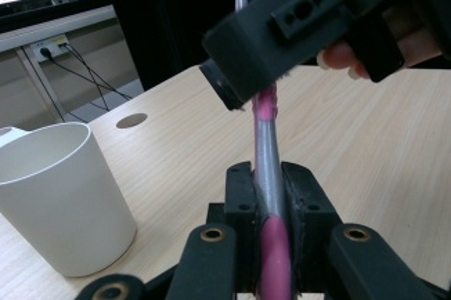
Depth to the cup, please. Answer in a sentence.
It's 0.174 m away.
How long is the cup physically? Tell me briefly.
Around 0.138 m long.
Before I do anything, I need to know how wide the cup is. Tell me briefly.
About 0.073 m.
